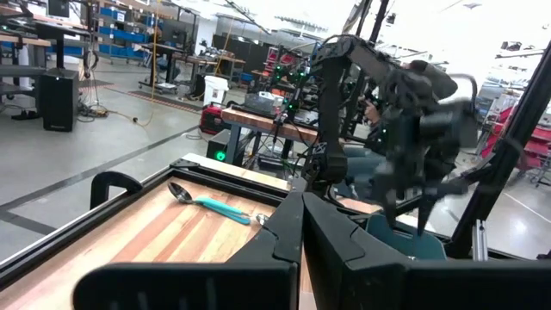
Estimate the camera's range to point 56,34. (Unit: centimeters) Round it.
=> 337 centimeters
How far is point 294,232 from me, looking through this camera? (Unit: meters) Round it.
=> 0.07 meters
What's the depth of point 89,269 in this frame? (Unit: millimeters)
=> 390 millimeters
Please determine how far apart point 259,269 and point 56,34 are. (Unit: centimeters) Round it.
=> 454 centimeters
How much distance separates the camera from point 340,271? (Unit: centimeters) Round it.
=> 6 centimeters
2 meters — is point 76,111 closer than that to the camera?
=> no
